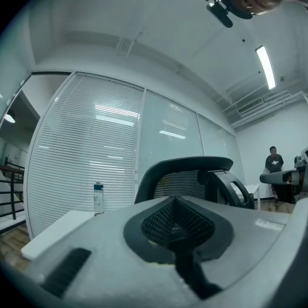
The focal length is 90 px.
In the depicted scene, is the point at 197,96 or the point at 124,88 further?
the point at 197,96

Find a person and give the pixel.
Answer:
(272, 163)

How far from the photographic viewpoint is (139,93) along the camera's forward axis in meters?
1.16

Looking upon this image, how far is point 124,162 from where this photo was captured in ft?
2.87

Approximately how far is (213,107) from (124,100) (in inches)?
94.10

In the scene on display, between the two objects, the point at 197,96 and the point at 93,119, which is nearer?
the point at 93,119

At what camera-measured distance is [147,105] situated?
115.2cm

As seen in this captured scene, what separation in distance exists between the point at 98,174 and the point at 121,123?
55.7cm

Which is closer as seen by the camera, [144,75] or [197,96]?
[144,75]

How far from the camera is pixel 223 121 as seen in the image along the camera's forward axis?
212.1 cm

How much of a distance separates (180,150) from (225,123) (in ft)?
7.44

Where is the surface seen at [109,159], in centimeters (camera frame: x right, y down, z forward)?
(-41.3, 4.7, 83.0)

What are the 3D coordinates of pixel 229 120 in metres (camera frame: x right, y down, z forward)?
(2.664, -1.220, 2.425)

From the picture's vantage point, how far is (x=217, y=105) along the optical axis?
228.8cm

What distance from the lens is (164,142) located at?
1.10m

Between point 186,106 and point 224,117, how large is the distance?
1.87 metres

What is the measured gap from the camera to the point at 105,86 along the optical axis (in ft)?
3.21

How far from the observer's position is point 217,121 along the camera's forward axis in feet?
6.28
